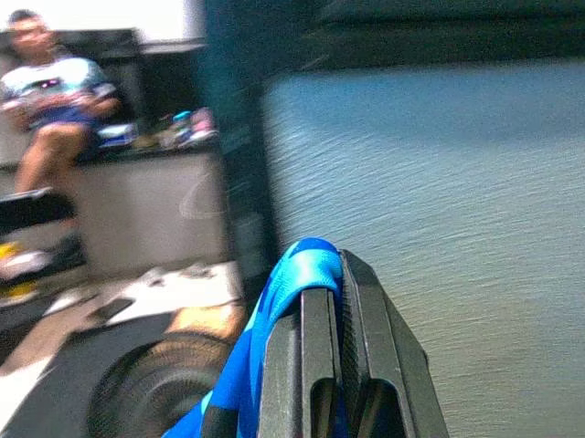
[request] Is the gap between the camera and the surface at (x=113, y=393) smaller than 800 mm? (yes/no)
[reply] yes
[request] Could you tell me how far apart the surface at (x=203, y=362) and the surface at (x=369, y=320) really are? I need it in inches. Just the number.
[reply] 25.0
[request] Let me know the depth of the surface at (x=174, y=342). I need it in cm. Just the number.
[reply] 64.4
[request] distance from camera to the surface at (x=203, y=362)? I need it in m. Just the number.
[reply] 0.645
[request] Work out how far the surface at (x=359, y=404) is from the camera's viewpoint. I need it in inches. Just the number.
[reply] 2.7
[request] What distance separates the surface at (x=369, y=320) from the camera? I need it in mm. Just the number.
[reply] 76
